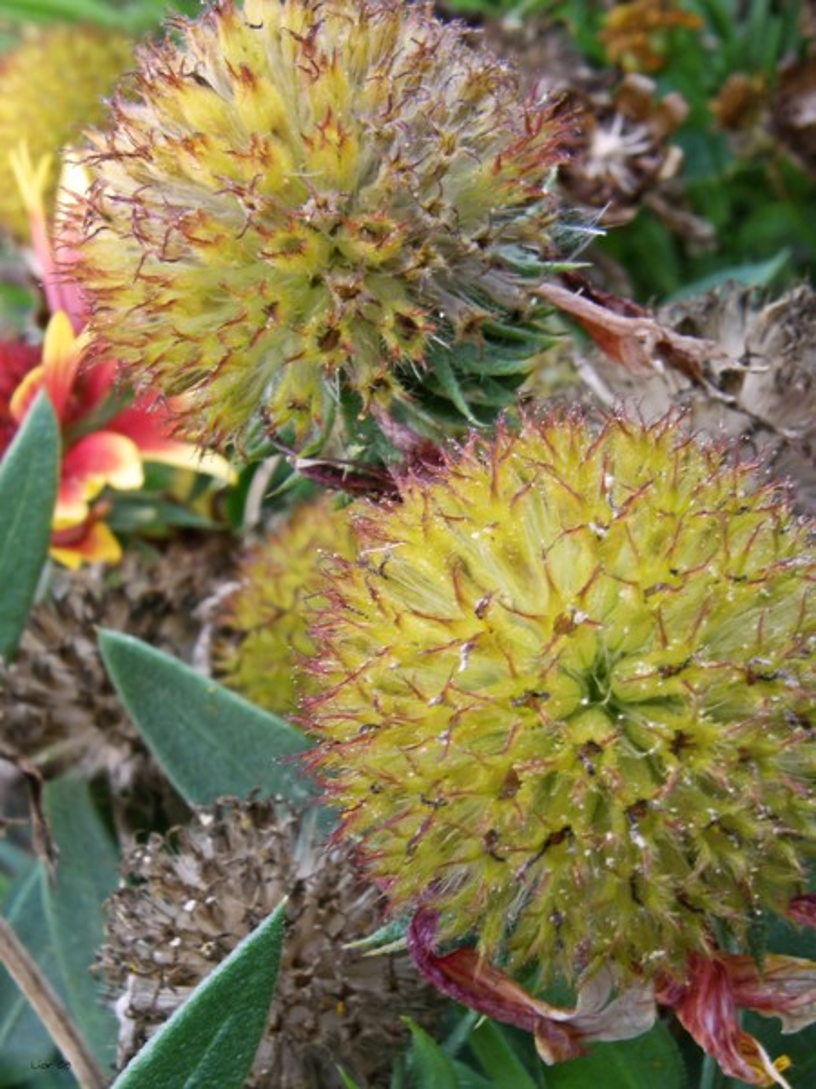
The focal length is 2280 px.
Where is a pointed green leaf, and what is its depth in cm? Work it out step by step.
Location: (80, 908)
Edges: (69, 777), (102, 1064)
Size in the image = sqrt((102 - 69)^2 + (1064 - 777)^2) = 289 px
Real size ≈ 2.4 cm
Depth = focal length * real size / size in the image = 2280 * 2.4 / 289 = 18.9 cm
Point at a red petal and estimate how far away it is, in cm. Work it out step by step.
Location: (528, 1008)
Edges: (408, 950), (639, 1035)
Size in the image = sqrt((639 - 408)^2 + (1035 - 950)^2) = 246 px
Real size ≈ 1.6 cm
Depth = focal length * real size / size in the image = 2280 * 1.6 / 246 = 14.8 cm
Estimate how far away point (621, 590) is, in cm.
14.4
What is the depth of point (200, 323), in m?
0.160
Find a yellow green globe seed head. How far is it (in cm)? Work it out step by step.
Location: (280, 607)
Edges: (247, 697), (318, 500)
Size in the image = sqrt((318 - 247)^2 + (697 - 500)^2) = 209 px
Real size ≈ 1.8 cm
Depth = focal length * real size / size in the image = 2280 * 1.8 / 209 = 19.6 cm
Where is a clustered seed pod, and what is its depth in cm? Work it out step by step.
Location: (227, 908)
Edges: (126, 857), (401, 1031)
Size in the image = sqrt((401 - 126)^2 + (1031 - 857)^2) = 325 px
Real size ≈ 2.4 cm
Depth = focal length * real size / size in the image = 2280 * 2.4 / 325 = 16.8 cm
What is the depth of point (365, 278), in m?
0.157
